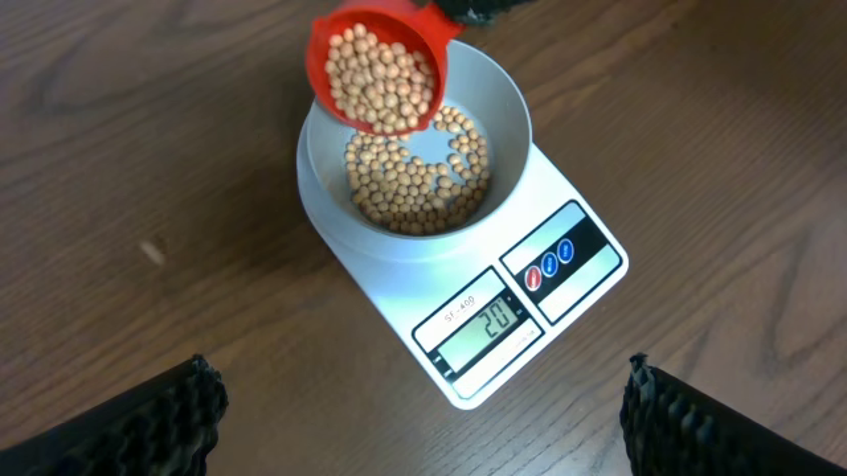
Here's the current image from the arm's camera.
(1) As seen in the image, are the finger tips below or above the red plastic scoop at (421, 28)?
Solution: below
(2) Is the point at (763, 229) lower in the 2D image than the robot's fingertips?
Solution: no
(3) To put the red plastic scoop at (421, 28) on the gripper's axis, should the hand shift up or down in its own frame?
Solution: up
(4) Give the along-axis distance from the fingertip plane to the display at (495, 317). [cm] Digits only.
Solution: 15.1
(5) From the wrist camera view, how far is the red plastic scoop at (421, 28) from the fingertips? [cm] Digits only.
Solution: 14.0
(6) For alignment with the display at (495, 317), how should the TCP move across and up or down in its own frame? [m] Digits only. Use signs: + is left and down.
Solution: -0.044, 0.092
